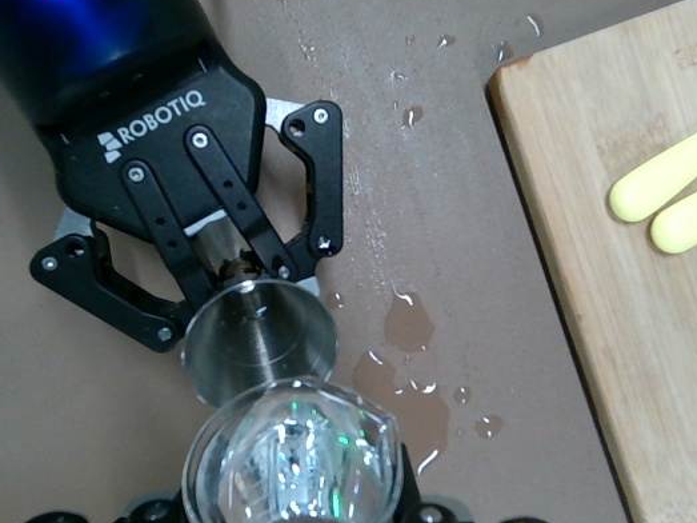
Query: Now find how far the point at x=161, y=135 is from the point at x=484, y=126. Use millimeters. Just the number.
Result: 161
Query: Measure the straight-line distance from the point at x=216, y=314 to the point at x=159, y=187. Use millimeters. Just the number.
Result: 52
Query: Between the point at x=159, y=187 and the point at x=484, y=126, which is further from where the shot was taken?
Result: point at x=484, y=126
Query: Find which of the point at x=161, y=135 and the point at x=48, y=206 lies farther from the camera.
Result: point at x=48, y=206
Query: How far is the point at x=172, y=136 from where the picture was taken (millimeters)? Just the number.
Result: 185
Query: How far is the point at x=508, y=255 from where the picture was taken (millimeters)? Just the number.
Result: 267
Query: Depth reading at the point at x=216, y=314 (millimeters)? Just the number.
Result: 168
